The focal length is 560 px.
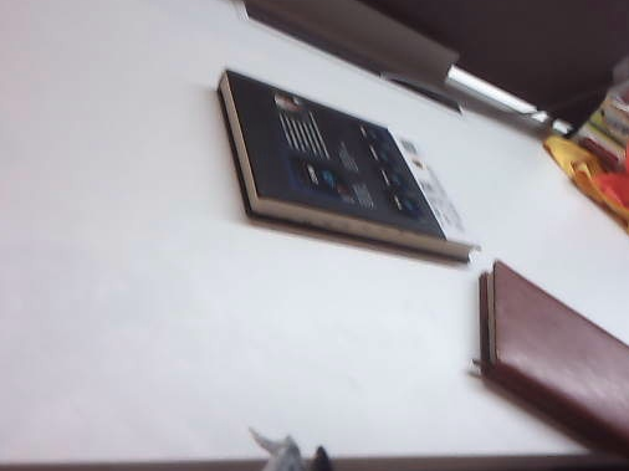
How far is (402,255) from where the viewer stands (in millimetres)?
507

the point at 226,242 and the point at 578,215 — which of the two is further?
the point at 578,215

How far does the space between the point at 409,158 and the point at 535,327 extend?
222 millimetres

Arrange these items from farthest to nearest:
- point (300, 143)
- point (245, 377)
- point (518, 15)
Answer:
point (518, 15) > point (300, 143) > point (245, 377)

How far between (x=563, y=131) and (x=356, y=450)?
3.131 ft

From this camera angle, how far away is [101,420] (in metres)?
0.273

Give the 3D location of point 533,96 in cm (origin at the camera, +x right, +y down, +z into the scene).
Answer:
(41.6, -26.5, 104.8)

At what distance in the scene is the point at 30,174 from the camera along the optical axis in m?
0.359

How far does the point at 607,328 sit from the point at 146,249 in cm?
51.6

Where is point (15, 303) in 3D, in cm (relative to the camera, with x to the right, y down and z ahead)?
(-14.8, 3.4, 29.5)

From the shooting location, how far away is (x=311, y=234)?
1.505ft

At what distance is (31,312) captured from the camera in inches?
11.64

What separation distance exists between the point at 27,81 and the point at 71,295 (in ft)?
0.623

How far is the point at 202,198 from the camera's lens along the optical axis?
423 mm

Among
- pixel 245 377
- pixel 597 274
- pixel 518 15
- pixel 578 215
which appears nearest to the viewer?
pixel 245 377

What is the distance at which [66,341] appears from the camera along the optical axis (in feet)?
0.962

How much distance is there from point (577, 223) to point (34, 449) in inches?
30.18

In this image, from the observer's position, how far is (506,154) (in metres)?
0.861

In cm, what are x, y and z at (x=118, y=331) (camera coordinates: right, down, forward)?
(-10.4, 5.1, 31.2)

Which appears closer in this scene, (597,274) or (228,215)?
(228,215)

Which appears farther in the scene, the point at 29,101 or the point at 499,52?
the point at 499,52

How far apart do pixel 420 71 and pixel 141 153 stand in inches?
24.21

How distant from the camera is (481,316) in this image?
502 millimetres
